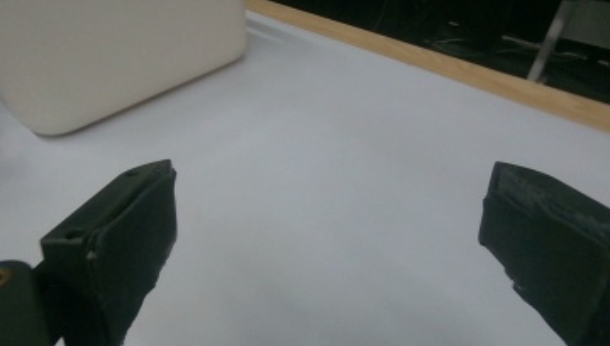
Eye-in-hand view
shallower of the bin seen at (102, 26) and pixel (248, 277) = pixel (248, 277)
shallower of pixel (332, 87) and pixel (133, 311) = pixel (133, 311)
shallower of pixel (99, 153) and pixel (163, 343) = pixel (163, 343)
camera depth of pixel (256, 185) (centimetres) = 28
